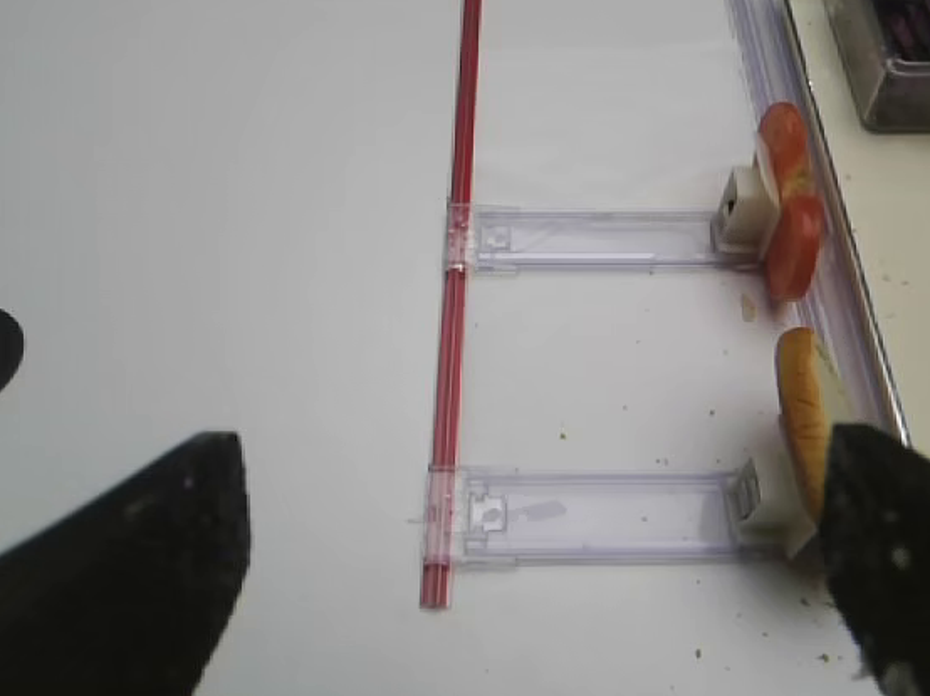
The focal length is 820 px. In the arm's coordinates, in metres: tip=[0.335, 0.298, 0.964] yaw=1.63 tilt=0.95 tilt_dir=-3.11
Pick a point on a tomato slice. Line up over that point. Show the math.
Tomato slice: at (791, 257)
Going straight down, the gripper lands at: (509, 691)
Gap right in the picture ≈ 0.117 m
Gap up in the picture ≈ 0.159 m
Picture right, in the arm's axes = (cos(yaw), sin(yaw)) = (cos(1.63), sin(1.63)) = (-0.059, 0.998)
Picture up, in the arm's axes = (-sin(yaw), cos(yaw)) = (-0.998, -0.059)
Move = gap right × picture right + gap up × picture up = 0.117 × (-0.059, 0.998) + 0.159 × (-0.998, -0.059) = (-0.166, 0.107) m
Target = tip + move = (0.335, 0.298) + (-0.166, 0.107) = (0.169, 0.405) m
Distance to move = √((-0.166)² + 0.107²) = 0.197 m
Lined up already (within 0.02 m)? 0.197 ≥ 0.02, so no
